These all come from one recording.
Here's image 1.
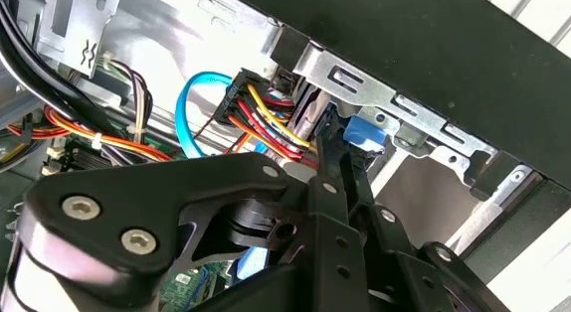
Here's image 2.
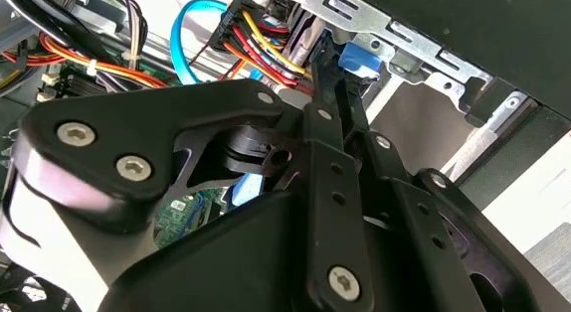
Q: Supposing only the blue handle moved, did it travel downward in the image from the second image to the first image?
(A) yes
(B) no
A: A
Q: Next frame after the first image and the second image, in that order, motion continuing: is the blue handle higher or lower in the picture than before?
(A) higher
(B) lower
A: A
